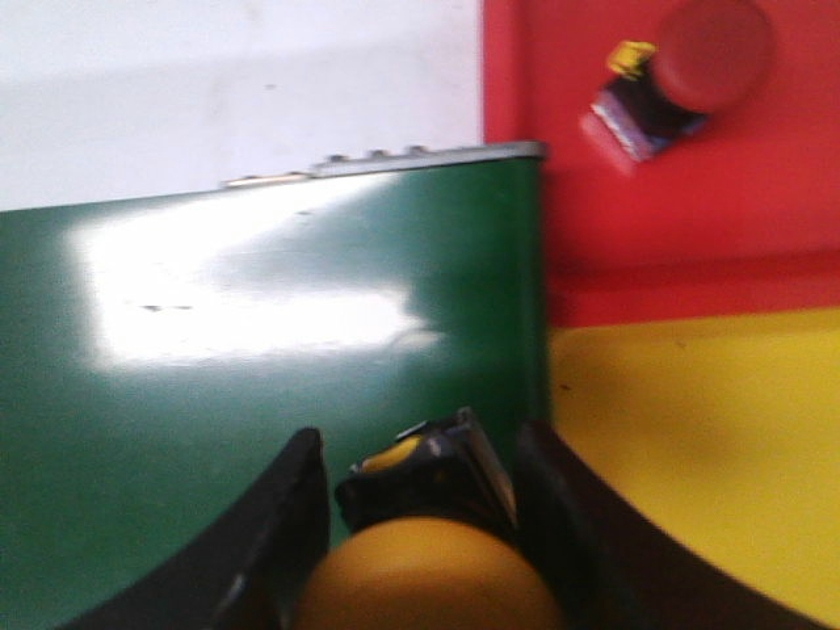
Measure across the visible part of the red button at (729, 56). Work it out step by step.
Actual span ≈ 3.6 cm
Edge pixels: (654, 56), (772, 56)
Span in the image = 772 - 654 = 118 px
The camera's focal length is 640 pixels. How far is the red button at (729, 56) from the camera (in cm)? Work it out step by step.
Depth = focal length × actual span / span in the image = 640 × 3.6 / 118 = 19.5 cm
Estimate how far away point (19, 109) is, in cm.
30.4
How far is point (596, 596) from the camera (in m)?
0.070
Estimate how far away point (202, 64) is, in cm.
29.9
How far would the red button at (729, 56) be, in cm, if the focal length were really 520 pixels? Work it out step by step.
Depth = focal length × actual span / span in the image = 520 × 3.6 / 118 = 15.9 cm
